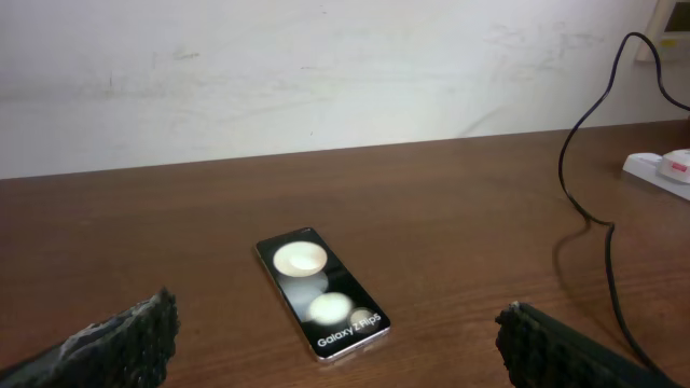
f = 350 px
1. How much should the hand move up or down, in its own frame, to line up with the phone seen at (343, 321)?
down by 158mm
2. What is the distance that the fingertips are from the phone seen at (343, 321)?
219mm
